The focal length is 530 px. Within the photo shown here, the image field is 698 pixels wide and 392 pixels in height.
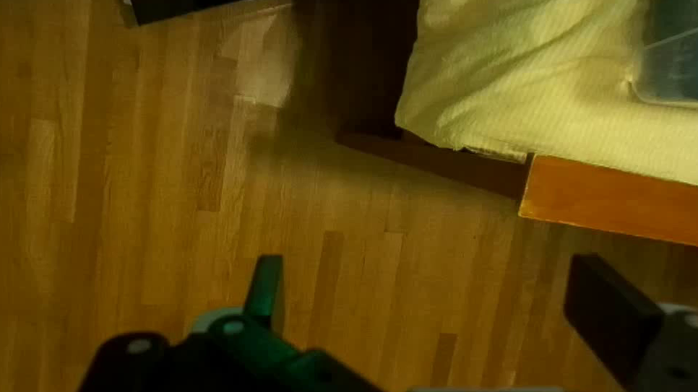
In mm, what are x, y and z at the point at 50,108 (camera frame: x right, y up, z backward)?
(-727, 213, -1272)

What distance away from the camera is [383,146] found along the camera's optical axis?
102.8 centimetres

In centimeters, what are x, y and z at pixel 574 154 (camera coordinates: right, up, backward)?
(27.7, 5.0, -66.5)

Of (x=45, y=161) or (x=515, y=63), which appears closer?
(x=515, y=63)

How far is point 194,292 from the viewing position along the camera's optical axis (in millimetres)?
1436

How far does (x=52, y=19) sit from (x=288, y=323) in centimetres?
99.3

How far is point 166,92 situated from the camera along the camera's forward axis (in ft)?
4.367

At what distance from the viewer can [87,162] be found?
1311 millimetres

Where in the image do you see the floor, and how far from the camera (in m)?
(102, 248), 1.355 m

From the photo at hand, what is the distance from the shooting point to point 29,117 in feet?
4.144

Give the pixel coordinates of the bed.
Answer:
(550, 90)

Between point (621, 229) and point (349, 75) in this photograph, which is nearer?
point (621, 229)

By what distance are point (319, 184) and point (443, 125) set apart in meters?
0.772

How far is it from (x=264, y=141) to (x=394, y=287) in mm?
588

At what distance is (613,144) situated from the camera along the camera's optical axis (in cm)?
66.5

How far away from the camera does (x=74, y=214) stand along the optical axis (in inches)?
52.13

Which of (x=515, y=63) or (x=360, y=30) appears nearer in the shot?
(x=515, y=63)

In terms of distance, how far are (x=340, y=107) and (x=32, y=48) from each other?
0.765 meters

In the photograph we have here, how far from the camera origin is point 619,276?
0.466 ft
